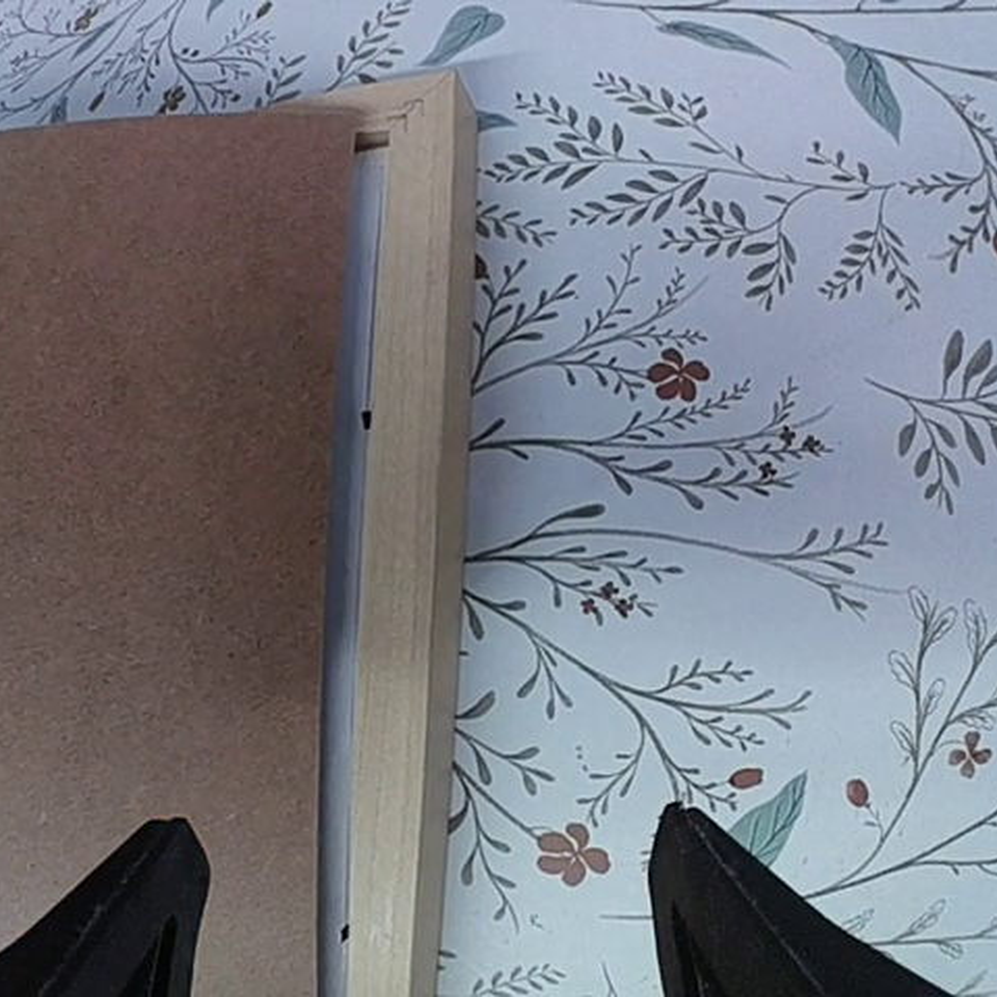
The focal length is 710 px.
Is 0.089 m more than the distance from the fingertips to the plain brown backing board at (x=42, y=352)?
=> no
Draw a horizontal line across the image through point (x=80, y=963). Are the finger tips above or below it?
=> above
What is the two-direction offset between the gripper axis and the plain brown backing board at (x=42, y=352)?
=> left 0.092 m, up 0.053 m
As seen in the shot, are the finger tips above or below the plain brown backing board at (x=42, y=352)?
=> below
